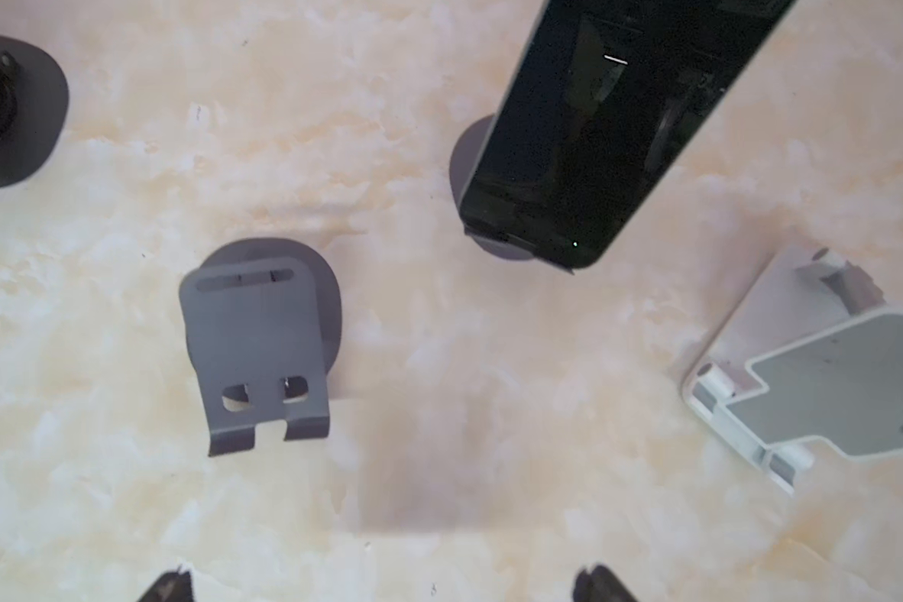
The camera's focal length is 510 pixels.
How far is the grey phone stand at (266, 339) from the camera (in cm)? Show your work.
True size: about 9.4 cm
Edges: (249, 238), (280, 420)
Apparent size = sqrt((280 - 249)^2 + (420 - 238)^2) = 185 px
Distance from the camera = focal length * true size / apparent size = 510 * 9.4 / 185 = 25.9 cm
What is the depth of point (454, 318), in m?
0.280
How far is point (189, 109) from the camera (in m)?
0.291
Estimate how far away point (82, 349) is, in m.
0.269
